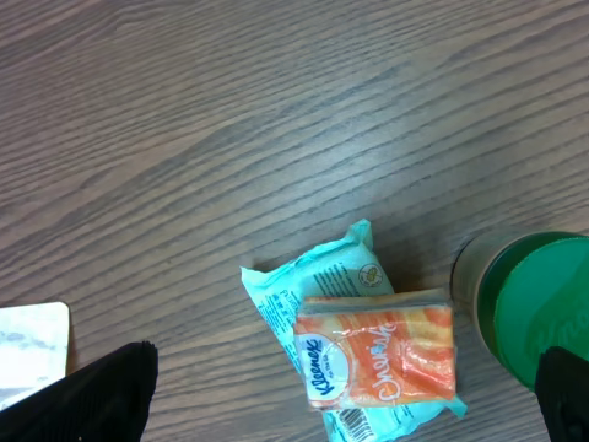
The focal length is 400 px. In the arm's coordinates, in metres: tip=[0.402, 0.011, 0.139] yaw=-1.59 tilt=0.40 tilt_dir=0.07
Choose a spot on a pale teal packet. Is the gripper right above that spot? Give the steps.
Pale teal packet: pixel (336, 270)
Spot straight below the gripper: (357, 280)
Gap right in the picture ≈ -0.011 m
Gap up in the picture ≈ 0.005 m
Picture right, in the arm's axes = (cos(yaw), sin(yaw)) = (cos(-1.59), sin(-1.59)) = (-0.019, -1.000)
Picture up, in the arm's axes = (-sin(yaw), cos(yaw)) = (1.000, -0.019)
Move = gap right × picture right + gap up × picture up = -0.011 × (-0.019, -1.000) + 0.005 × (1.000, -0.019) = (0.005, 0.011) m
Goal = tip + move = (0.402, 0.011) + (0.005, 0.011) = (0.407, 0.022) m
Length of the move = √(0.005² + 0.011²) = 0.012 m
Lined up (within 0.02 m)? 0.012 < 0.02, so yes
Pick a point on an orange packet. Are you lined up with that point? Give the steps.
Orange packet: pixel (372, 341)
Spot straight below the gripper: (357, 280)
Gap right in the picture ≈ 0.007 m
Gap up in the picture ≈ -0.026 m
Picture right, in the arm's axes = (cos(yaw), sin(yaw)) = (cos(-1.59), sin(-1.59)) = (-0.019, -1.000)
Picture up, in the arm's axes = (-sin(yaw), cos(yaw)) = (1.000, -0.019)
Move = gap right × picture right + gap up × picture up = 0.007 × (-0.019, -1.000) + (-0.026) × (1.000, -0.019) = (-0.026, -0.007) m
Goal = tip + move = (0.402, 0.011) + (-0.026, -0.007) = (0.376, 0.004) m
Length of the move = √((-0.026)² + (-0.007)²) = 0.027 m
Lined up (within 0.02 m)? 0.027 ≥ 0.02, so no
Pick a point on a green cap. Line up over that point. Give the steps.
Green cap: pixel (579, 300)
Spot straight below the gripper: (357, 280)
Gap right in the picture ≈ 0.087 m
Gap up in the picture ≈ 0.003 m
Picture right, in the arm's axes = (cos(yaw), sin(yaw)) = (cos(-1.59), sin(-1.59)) = (-0.019, -1.000)
Picture up, in the arm's axes = (-sin(yaw), cos(yaw)) = (1.000, -0.019)
Move = gap right × picture right + gap up × picture up = 0.087 × (-0.019, -1.000) + 0.003 × (1.000, -0.019) = (0.001, -0.087) m
Goal = tip + move = (0.402, 0.011) + (0.001, -0.087) = (0.403, -0.076) m
Length of the move = √(0.001² + (-0.087)²) = 0.087 m
Lined up before moving (within 0.02 m)? 0.087 ≥ 0.02, so no
